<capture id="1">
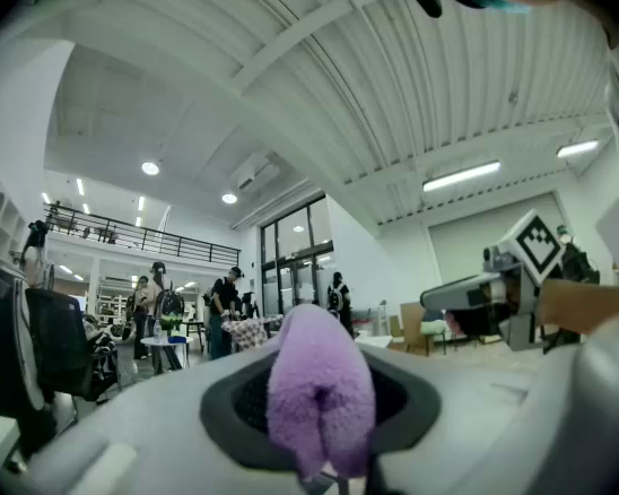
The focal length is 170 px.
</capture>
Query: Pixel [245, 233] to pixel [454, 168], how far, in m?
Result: Roughly 7.66 m
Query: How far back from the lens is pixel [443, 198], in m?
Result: Roughly 3.08 m
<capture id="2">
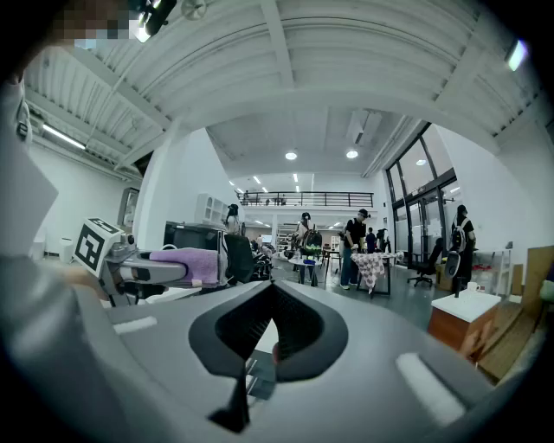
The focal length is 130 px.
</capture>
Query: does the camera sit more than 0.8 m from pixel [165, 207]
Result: Yes
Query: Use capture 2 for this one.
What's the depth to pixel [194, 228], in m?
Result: Roughly 1.41 m
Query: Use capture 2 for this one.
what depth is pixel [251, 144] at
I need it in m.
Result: Roughly 6.27 m
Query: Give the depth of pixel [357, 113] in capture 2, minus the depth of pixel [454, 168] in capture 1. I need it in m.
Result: 1.27 m
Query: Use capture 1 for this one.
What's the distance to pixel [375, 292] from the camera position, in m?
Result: Roughly 3.95 m
